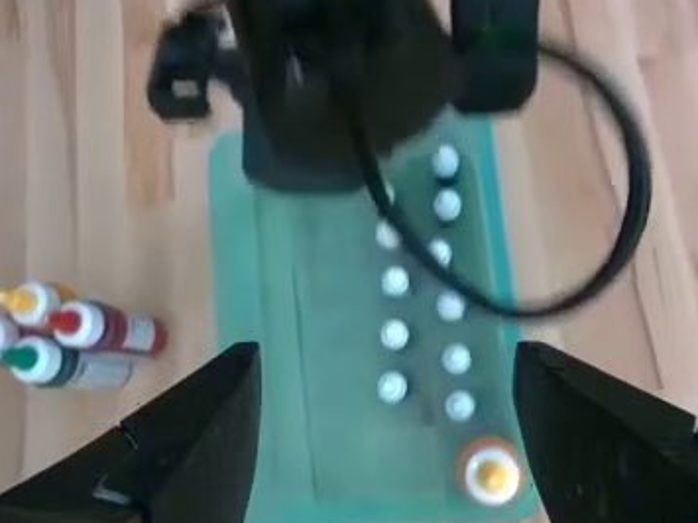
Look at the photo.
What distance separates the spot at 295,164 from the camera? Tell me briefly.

Along the camera's viewing axis, the spot at 295,164 is 242mm out.

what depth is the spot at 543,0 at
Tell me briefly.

The spot at 543,0 lies at roughly 475mm from the camera.

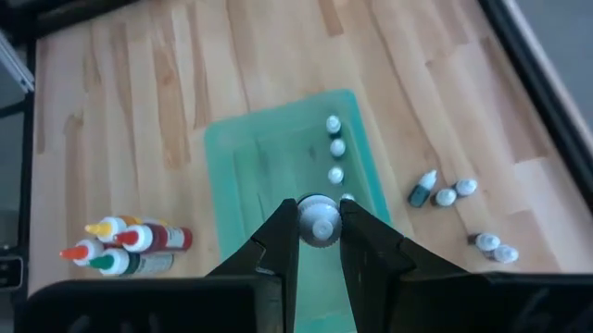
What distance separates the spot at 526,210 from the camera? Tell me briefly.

Along the camera's viewing axis, the spot at 526,210 is 338mm out.

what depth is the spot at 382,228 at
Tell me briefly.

The spot at 382,228 lies at roughly 82mm from the camera.

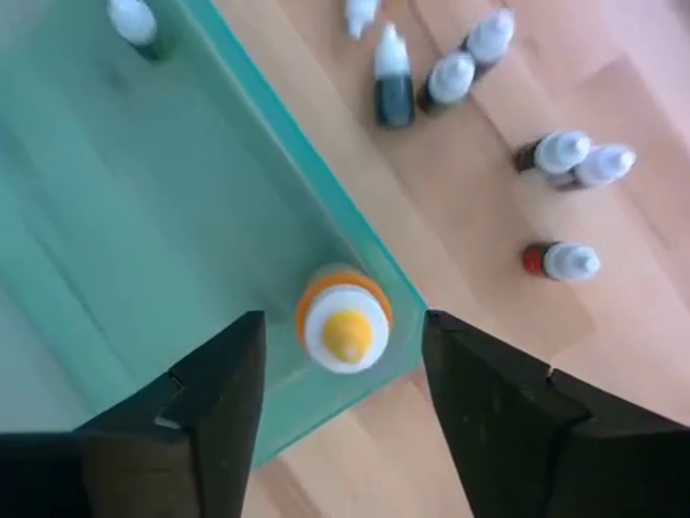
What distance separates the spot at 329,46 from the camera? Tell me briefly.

Along the camera's viewing axis, the spot at 329,46 is 240mm out.

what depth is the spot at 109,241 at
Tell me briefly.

The spot at 109,241 lies at roughly 239mm from the camera.

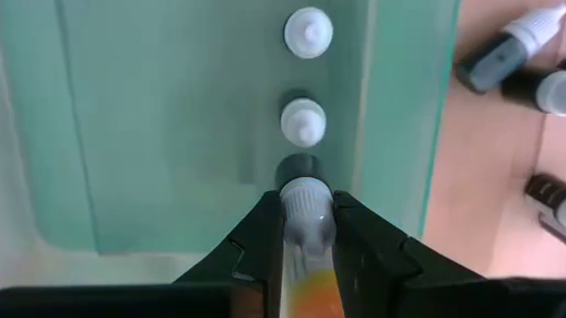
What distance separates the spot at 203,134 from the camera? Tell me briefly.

Along the camera's viewing axis, the spot at 203,134 is 174mm out.

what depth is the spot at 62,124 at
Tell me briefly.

The spot at 62,124 lies at roughly 170mm from the camera.

